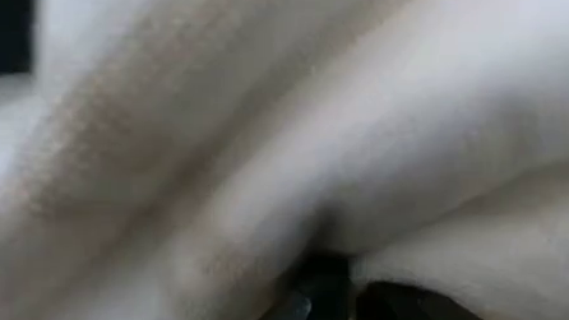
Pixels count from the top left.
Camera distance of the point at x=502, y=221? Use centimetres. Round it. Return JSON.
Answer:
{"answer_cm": 9}
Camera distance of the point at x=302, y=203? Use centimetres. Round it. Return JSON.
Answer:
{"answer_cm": 9}
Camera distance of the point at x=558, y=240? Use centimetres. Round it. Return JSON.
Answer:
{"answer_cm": 9}
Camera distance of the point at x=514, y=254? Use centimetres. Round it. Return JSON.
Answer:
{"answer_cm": 9}
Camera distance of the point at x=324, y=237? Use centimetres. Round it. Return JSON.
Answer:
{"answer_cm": 9}
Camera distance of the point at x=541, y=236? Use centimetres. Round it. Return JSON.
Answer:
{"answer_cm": 9}
